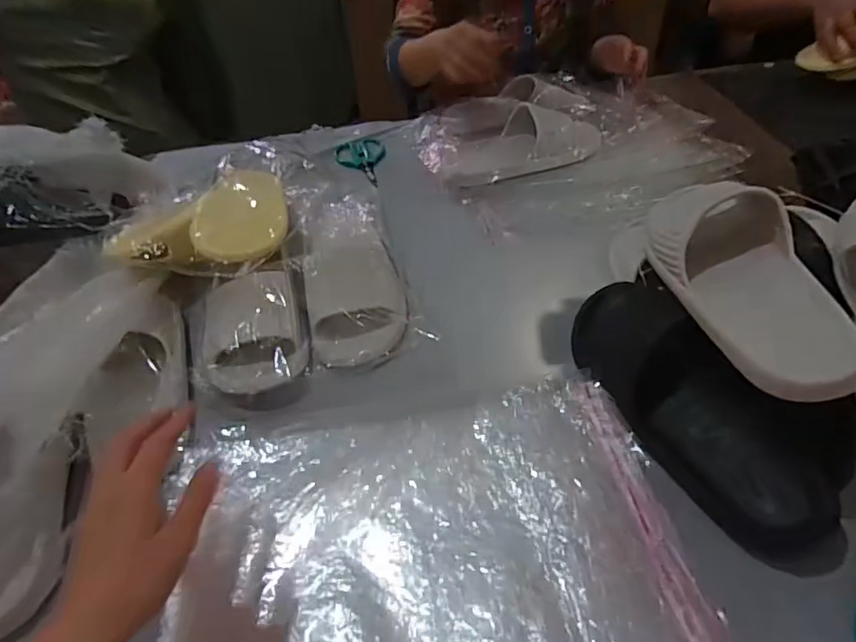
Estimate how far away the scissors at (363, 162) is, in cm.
90.4
